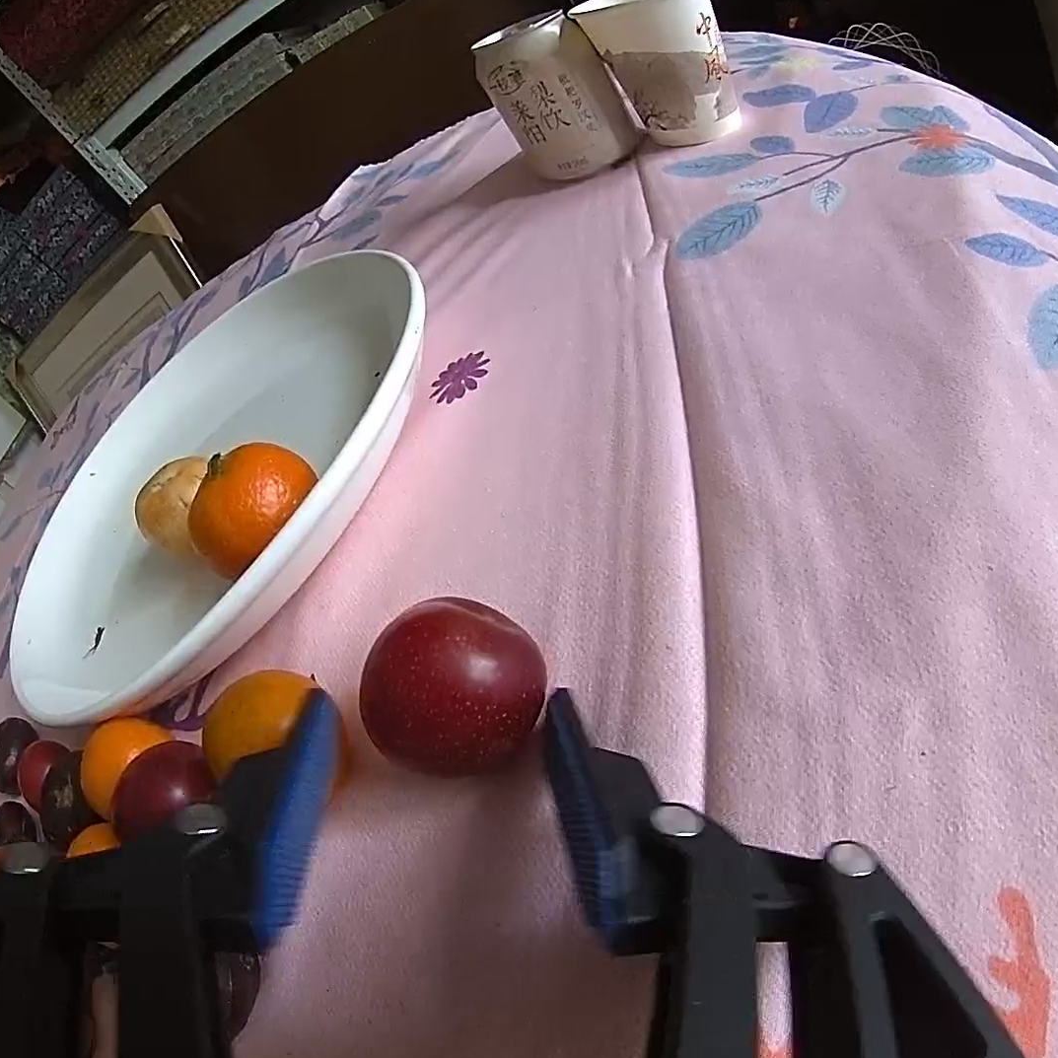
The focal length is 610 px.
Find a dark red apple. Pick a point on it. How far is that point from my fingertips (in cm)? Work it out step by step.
Where the fingertips would meet: pixel (446, 720), depth ≈ 12.9 cm
Dark red apple: pixel (456, 678), depth ≈ 11.2 cm
Ahead = object depth − fingertip depth = 11.2 − 12.9 = -1.7 cm
Right of the fingertips ≈ 0.2 cm
Down from the fingertips ≈ -1.3 cm
Distance = √(ahead² + right² + down²) = √((-1.7)² + 0.2² + (-1.3)²) = 2.1 cm
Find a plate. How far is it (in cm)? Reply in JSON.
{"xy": [314, 362], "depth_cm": 28.2}
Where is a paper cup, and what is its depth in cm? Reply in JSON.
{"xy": [691, 86], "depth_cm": 20.4}
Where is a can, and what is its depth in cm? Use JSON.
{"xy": [543, 77], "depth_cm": 22.5}
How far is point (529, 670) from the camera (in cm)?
11.8
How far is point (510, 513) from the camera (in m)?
0.169
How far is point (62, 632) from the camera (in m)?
0.258
